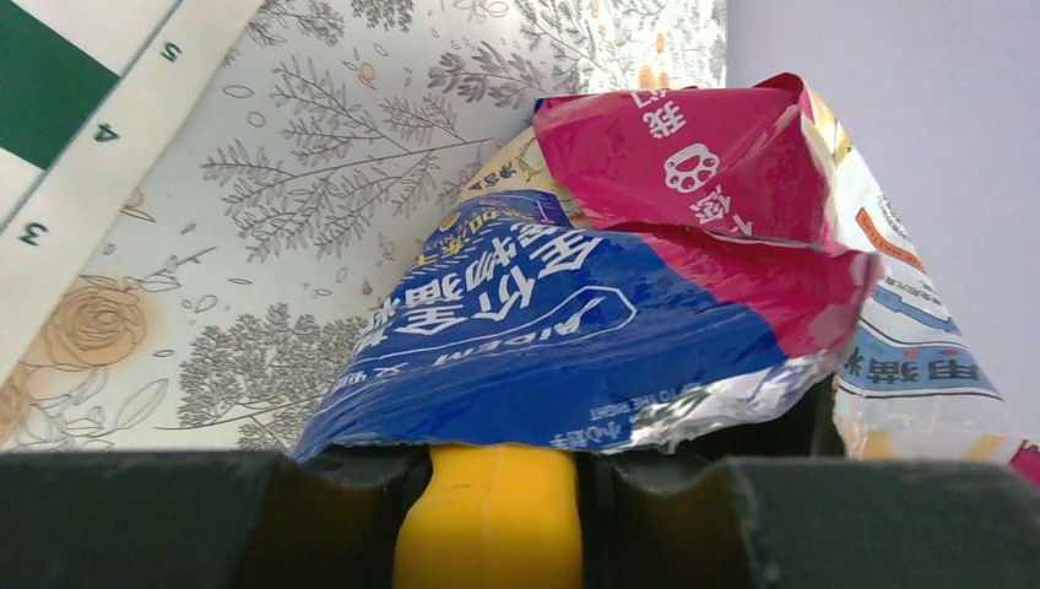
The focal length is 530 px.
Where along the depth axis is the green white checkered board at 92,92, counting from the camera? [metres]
0.164 m
